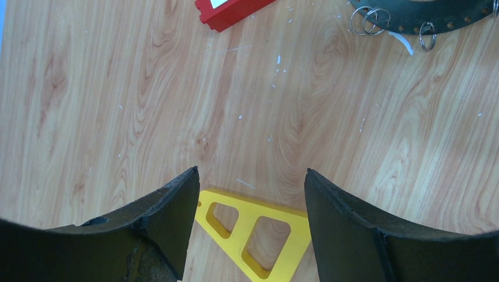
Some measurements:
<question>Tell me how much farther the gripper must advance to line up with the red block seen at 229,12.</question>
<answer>6.8 in forward.</answer>
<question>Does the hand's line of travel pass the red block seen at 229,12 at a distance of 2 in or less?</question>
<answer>Yep</answer>
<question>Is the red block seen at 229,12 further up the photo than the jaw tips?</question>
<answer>Yep.</answer>
